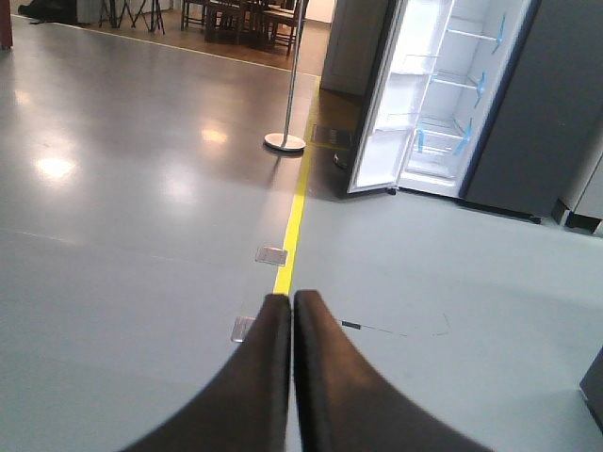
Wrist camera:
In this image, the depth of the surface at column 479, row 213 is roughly 252.1cm.
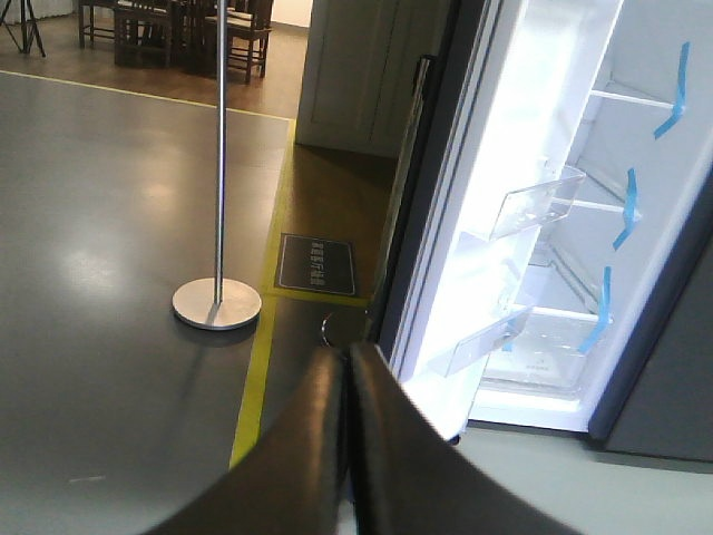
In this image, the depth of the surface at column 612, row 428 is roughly 138.8cm.
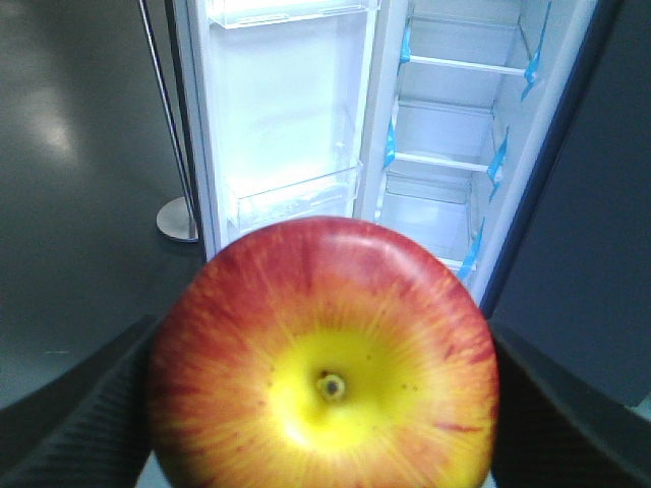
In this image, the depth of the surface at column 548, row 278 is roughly 119.5cm.
